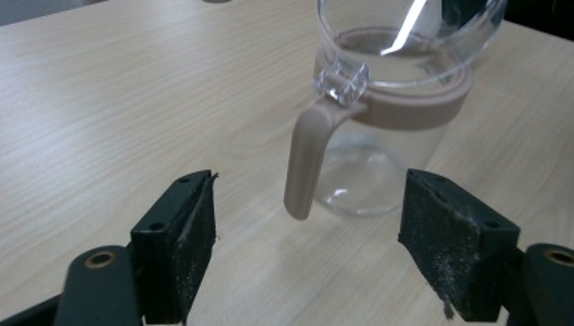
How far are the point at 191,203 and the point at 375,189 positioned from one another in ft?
0.43

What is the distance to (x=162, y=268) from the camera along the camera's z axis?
0.223 ft

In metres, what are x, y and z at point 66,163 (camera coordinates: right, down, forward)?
(-0.158, 0.000, 0.227)

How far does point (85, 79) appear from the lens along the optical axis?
0.30 m

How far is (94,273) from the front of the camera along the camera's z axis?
6.1cm

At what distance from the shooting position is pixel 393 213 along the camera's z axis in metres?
0.21

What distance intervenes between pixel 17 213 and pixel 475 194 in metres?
0.30

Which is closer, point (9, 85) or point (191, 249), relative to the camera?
point (191, 249)

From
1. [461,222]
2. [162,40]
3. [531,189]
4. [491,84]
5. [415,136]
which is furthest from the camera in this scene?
[162,40]

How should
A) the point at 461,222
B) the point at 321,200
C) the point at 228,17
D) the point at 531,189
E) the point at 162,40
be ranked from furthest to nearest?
the point at 228,17 > the point at 162,40 > the point at 531,189 > the point at 321,200 > the point at 461,222

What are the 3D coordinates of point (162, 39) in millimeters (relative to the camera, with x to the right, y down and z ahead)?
(-139, -139, 362)

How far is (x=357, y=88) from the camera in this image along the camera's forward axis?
0.14 meters

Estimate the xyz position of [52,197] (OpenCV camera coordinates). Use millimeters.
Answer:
(-153, 22, 207)

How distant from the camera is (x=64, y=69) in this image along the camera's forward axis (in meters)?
0.31

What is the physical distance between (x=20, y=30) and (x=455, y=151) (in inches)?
18.33

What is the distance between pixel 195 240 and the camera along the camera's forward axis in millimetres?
81

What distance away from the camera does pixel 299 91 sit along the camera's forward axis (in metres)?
0.30

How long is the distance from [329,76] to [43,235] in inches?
7.37

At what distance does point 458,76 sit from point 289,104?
0.16 metres

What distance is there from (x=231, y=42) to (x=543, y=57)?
0.36 metres

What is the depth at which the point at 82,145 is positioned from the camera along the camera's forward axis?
241 mm

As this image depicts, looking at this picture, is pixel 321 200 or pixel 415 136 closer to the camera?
pixel 415 136

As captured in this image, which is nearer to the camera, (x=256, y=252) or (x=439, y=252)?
(x=439, y=252)
